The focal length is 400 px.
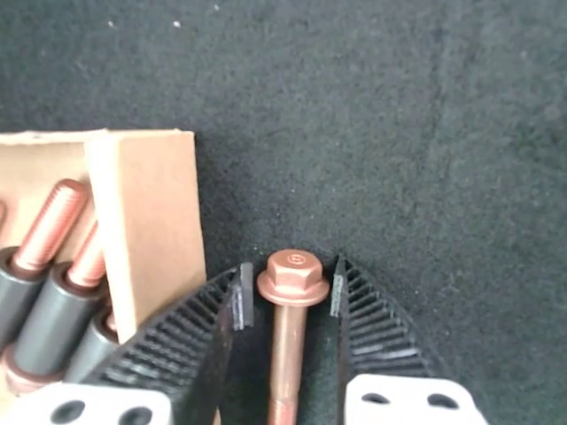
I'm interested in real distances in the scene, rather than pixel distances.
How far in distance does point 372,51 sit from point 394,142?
0.092 feet

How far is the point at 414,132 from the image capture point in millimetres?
125

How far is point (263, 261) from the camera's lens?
14.8cm

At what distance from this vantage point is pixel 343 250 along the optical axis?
0.14 m

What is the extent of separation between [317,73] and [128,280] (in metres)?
0.08

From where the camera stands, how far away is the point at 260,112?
0.13 meters

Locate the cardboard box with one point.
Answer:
[142,221]

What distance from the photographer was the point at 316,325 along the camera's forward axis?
0.16 meters

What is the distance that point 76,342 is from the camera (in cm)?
14.3

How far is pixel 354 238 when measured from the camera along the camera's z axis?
14.0cm

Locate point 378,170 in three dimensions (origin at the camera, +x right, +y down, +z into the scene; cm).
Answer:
(3.4, -1.1, 13.1)

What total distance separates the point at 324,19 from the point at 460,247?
0.08 metres

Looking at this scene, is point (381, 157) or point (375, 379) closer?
point (375, 379)

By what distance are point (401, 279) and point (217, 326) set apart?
0.231 ft

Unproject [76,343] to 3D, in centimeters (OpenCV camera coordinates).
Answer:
(-7.0, 4.9, 14.3)

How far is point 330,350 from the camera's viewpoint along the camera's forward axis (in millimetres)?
158

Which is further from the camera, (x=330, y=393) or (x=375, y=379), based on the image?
(x=330, y=393)

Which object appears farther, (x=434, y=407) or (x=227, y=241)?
(x=227, y=241)

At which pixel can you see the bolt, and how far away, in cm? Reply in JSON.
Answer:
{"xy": [291, 291], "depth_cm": 12.5}

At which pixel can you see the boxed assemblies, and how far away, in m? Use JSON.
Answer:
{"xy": [41, 297], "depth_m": 0.138}
